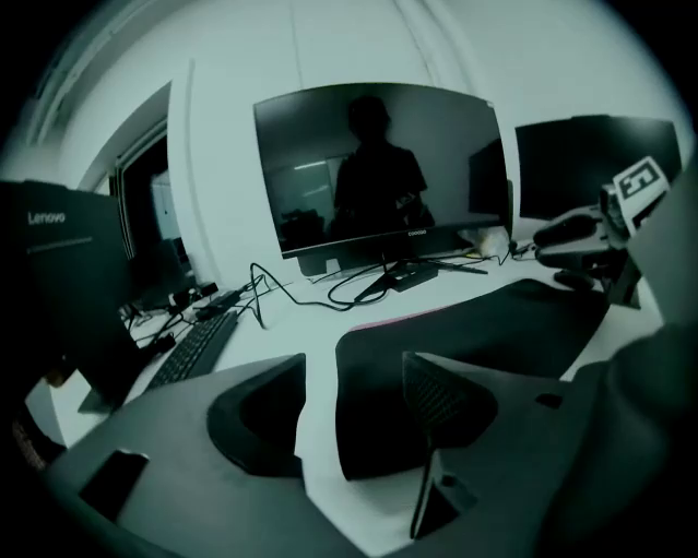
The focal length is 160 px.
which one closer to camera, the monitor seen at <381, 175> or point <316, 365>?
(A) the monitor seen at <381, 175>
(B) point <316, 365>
(B) point <316, 365>
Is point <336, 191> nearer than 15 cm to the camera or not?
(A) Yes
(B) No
(B) No
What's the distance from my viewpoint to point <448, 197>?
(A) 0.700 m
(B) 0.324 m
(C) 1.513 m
(B) 0.324 m
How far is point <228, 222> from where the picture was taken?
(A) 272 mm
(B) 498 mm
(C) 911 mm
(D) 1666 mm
(B) 498 mm
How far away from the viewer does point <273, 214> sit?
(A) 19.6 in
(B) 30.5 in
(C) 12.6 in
(C) 12.6 in
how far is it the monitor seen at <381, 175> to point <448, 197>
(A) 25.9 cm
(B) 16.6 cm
(B) 16.6 cm
